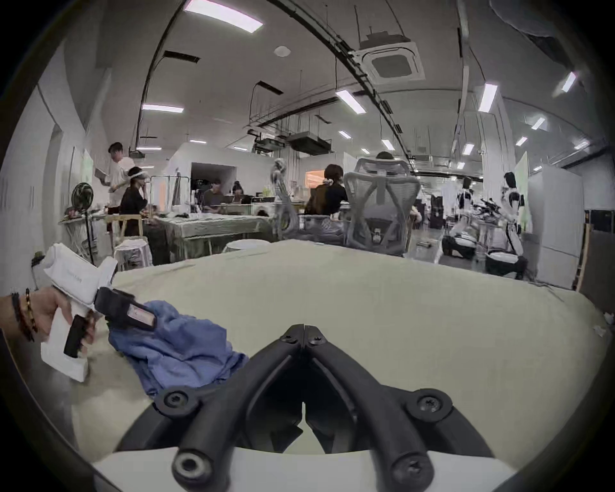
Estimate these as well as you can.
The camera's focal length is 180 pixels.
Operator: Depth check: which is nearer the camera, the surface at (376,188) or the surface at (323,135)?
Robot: The surface at (376,188)
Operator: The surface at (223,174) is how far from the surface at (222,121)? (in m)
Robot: 2.10 meters
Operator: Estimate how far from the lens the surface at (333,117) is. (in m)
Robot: 5.67 meters
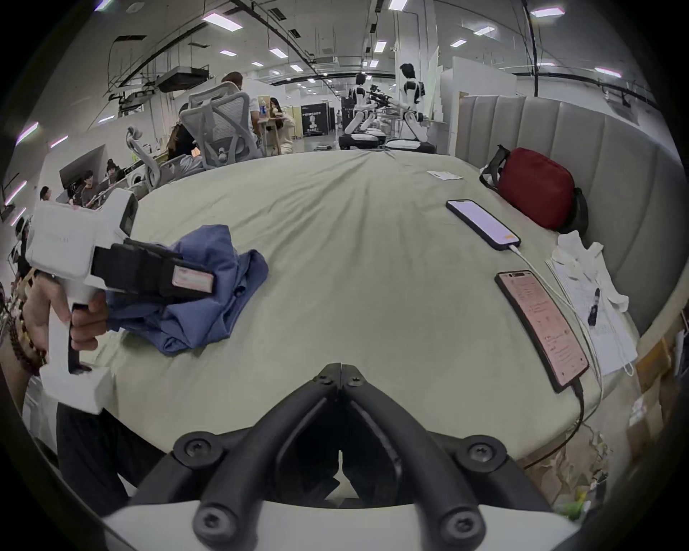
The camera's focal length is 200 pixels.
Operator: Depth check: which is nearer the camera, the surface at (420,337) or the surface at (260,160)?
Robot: The surface at (420,337)
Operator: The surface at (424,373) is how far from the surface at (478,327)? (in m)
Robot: 0.08 meters
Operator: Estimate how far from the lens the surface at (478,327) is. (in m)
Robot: 0.17 meters
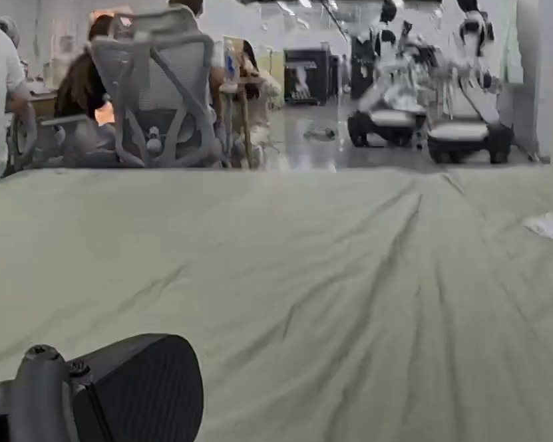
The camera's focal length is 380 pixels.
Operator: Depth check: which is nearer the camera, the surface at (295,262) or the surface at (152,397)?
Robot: The surface at (152,397)
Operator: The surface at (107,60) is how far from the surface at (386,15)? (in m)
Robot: 3.10 meters
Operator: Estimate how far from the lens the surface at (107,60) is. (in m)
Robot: 1.35 meters
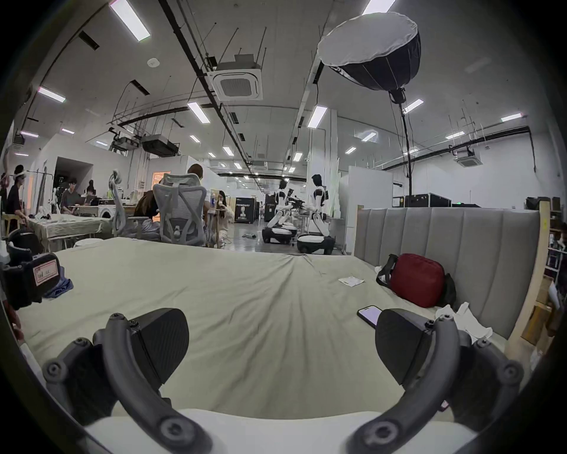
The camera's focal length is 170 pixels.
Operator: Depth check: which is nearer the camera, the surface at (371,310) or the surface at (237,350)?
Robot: The surface at (237,350)
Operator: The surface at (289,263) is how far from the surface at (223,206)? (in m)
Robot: 1.77 meters
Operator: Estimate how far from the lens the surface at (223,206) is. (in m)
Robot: 2.34 meters
